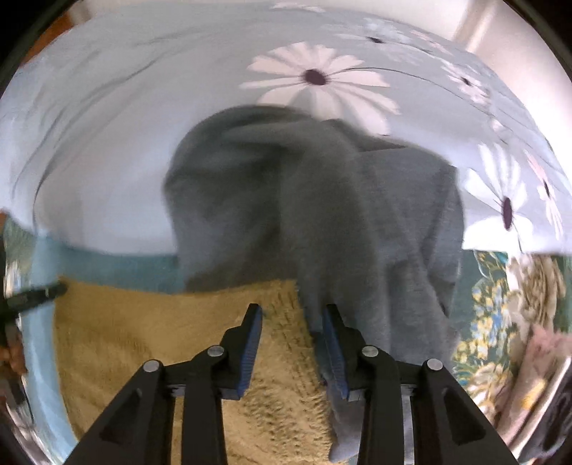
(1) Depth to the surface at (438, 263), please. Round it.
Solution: About 0.17 metres from the camera.
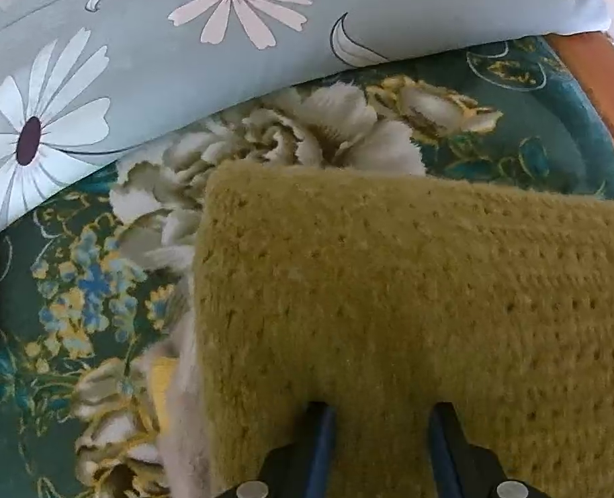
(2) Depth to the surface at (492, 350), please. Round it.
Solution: About 0.12 metres from the camera.
